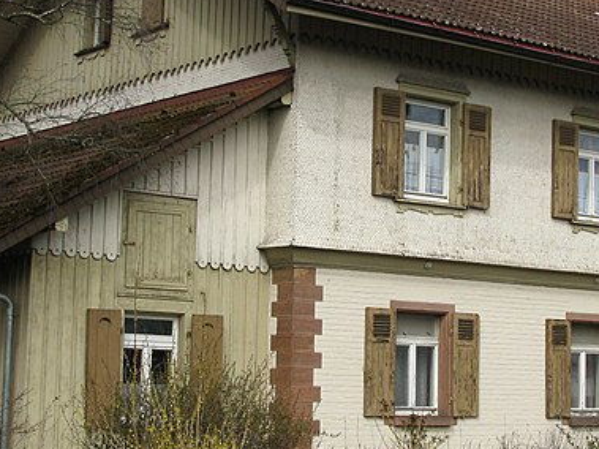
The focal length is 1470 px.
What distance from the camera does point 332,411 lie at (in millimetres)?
17537

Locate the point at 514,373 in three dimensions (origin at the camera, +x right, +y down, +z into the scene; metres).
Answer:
(2.85, 1.98, 19.50)

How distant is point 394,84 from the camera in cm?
1838

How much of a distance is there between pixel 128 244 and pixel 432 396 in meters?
4.60

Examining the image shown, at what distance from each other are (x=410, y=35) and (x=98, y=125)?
4016 millimetres

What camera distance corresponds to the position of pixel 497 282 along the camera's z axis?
63.7ft

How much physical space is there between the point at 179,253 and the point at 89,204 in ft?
4.54

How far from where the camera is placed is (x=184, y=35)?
775 inches

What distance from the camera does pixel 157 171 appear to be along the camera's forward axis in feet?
55.1

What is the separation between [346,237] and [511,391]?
135 inches

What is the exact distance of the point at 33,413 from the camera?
52.6 ft

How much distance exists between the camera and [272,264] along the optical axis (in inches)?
700

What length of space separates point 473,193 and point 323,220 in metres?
2.49

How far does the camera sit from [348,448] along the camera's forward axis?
17507 mm

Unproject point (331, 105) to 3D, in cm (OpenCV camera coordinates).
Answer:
(38, -144, 1776)

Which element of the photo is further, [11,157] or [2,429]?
[11,157]

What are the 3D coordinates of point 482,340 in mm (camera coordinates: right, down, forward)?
(2392, 1515, 19180)

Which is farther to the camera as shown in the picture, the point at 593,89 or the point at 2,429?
the point at 593,89

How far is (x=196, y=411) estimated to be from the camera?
11.6m

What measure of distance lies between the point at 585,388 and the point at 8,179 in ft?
27.9
